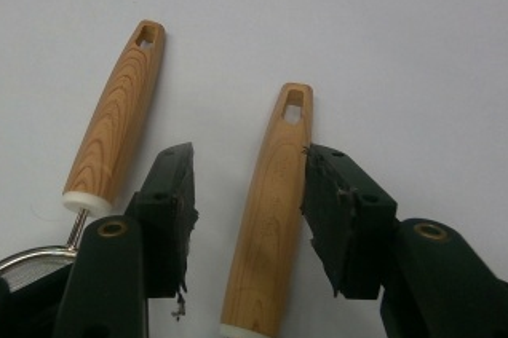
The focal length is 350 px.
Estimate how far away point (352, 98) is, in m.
0.184
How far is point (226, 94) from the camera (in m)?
0.191
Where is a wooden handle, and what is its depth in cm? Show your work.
Location: (117, 120)
Opposite edges: (96, 109), (141, 127)
Apparent span = √((141 - 96)² + (127 - 109)²) = 48 px
Physical span ≈ 2.2 cm
Depth = focal length × physical span / apparent span = 350 × 2.2 / 48 = 16.0 cm
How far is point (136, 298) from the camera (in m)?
0.054
